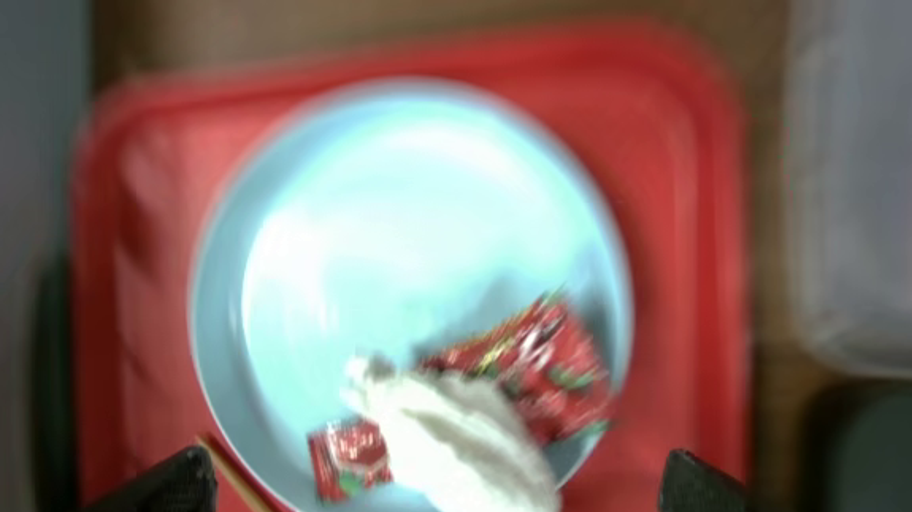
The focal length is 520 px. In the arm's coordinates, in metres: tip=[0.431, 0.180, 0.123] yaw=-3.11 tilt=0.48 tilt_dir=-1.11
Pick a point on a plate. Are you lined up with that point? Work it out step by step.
Plate: at (411, 213)
Where the gripper would land: (494, 378)
Offset right in the image ≈ -0.039 m
Offset up in the image ≈ 0.066 m
Image right, in the arm's axes = (cos(yaw), sin(yaw)) = (cos(-3.11), sin(-3.11)) = (-1.000, -0.032)
Image up, in the arm's axes = (-sin(yaw), cos(yaw)) = (0.032, -1.000)
Move = offset right × image right + offset up × image up = -0.039 × (-1.000, -0.032) + 0.066 × (0.032, -1.000) = (0.041, -0.065) m
Target = tip + move = (0.431, 0.180) + (0.041, -0.065) = (0.472, 0.115) m
Distance to move = √(0.041² + (-0.065)²) = 0.077 m
Lined up (within 0.02 m)? 0.077 ≥ 0.02, so no
